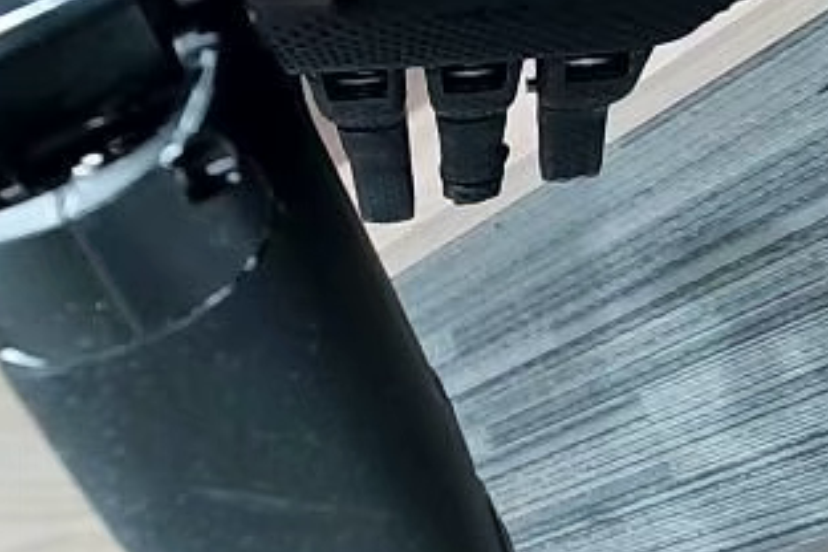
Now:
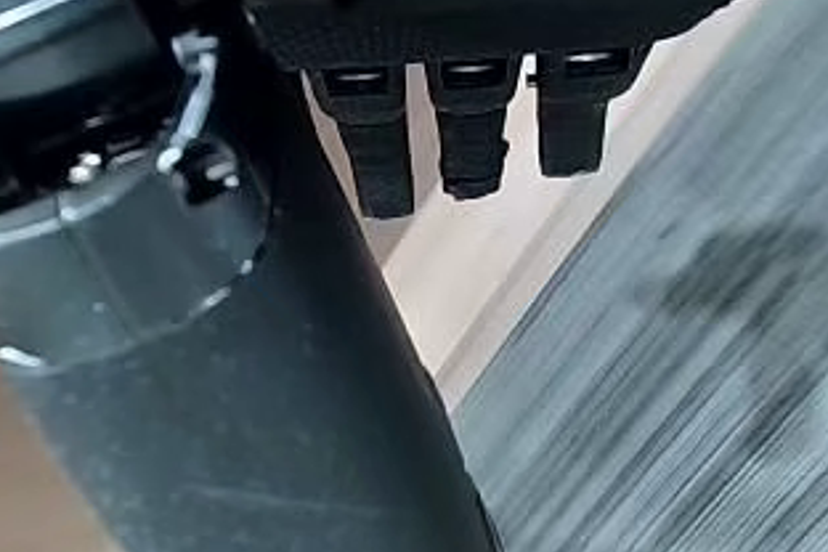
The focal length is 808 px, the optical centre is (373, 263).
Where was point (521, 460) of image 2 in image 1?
hidden
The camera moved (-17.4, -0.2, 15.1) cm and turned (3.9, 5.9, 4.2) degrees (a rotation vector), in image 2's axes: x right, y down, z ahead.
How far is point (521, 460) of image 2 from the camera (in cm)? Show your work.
In image 1: hidden, so can't triangulate
Depth: about 69.0 cm
